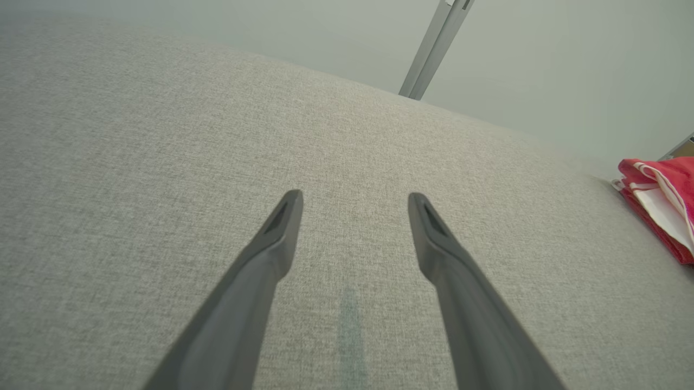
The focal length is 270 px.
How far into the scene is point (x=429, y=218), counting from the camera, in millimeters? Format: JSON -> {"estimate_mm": 97}
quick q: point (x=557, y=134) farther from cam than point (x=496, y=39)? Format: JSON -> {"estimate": true}
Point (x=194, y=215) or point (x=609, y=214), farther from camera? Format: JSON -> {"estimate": "point (x=609, y=214)"}
